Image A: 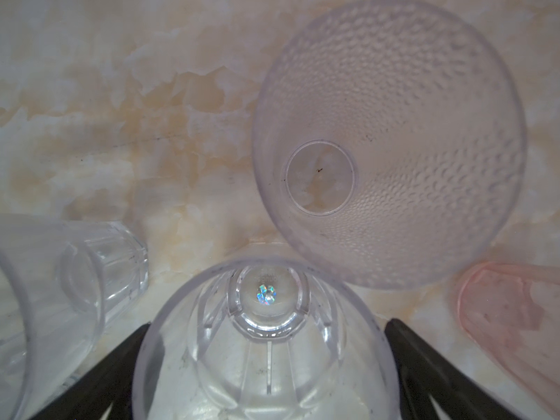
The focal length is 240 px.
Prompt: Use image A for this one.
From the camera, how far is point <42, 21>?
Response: 6.1 in

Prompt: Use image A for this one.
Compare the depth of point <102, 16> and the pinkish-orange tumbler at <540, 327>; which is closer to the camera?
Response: the pinkish-orange tumbler at <540, 327>

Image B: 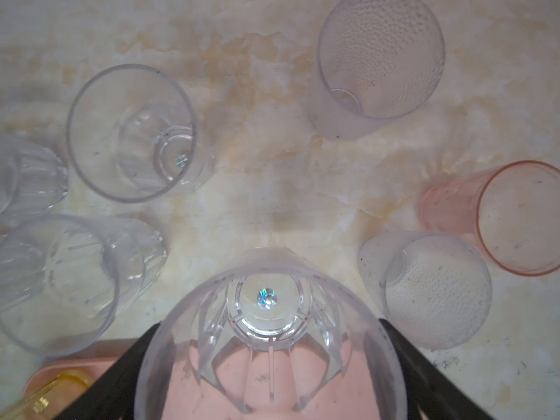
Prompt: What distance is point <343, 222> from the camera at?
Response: 9.5 in

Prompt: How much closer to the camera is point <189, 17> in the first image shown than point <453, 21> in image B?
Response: 3.3 in

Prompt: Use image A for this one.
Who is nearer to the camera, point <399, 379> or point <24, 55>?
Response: point <399, 379>

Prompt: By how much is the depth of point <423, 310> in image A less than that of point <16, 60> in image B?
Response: 2.1 in

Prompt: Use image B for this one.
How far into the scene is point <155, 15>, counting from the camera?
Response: 9.0 in

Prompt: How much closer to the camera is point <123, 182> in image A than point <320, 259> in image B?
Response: 3.2 in

